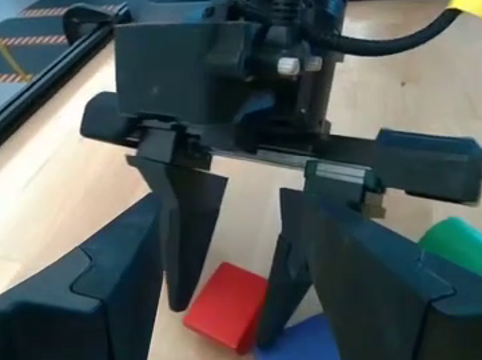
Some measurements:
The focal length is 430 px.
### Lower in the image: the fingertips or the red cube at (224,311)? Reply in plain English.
In the image, the red cube at (224,311) appears lower than the fingertips.

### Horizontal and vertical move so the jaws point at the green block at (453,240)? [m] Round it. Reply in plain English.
To center the green block at (453,240) on the tool axis, the gripper moves 0.12 metres right and 0.06 metres down.

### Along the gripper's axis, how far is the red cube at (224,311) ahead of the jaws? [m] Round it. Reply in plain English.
The approach depth from the fingertips to the red cube at (224,311) is about 0.06 metres.

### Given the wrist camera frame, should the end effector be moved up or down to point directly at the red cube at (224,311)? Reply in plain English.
As shown by the wrist cam, the gripper reaches the red cube at (224,311) in aim by moving down.

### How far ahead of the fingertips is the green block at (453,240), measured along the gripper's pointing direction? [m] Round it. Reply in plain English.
The forward distance from the fingertips along the tool axis to the green block at (453,240) is 0.08 metres.

